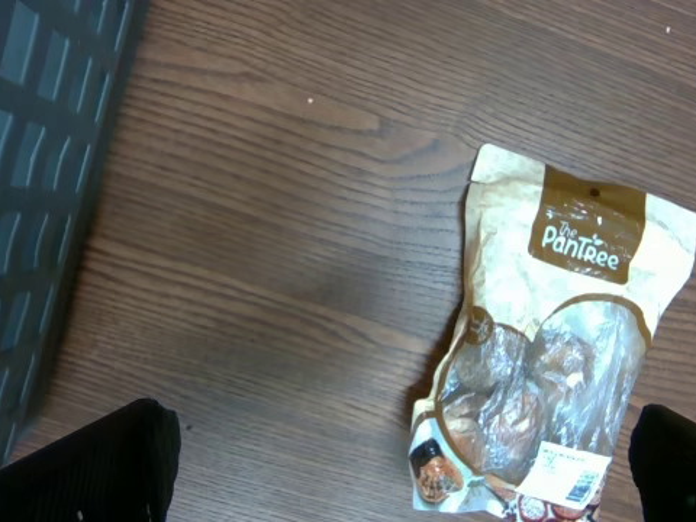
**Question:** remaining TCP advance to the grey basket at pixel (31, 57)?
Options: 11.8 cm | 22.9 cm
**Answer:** 11.8 cm

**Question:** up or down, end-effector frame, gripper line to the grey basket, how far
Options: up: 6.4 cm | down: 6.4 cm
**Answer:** up: 6.4 cm

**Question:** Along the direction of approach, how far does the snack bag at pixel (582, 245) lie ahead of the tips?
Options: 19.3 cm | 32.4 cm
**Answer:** 19.3 cm

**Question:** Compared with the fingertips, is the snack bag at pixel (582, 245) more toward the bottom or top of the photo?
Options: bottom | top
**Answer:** top

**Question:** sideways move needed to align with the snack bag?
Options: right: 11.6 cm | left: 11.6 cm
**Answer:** right: 11.6 cm

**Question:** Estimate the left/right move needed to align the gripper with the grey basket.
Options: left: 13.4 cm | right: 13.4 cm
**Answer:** left: 13.4 cm

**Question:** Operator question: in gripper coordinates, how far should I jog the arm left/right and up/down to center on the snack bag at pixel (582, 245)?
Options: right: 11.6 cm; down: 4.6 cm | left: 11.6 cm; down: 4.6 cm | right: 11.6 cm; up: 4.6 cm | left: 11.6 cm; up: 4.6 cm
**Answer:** right: 11.6 cm; down: 4.6 cm

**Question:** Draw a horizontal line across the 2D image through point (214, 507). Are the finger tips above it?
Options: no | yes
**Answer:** yes

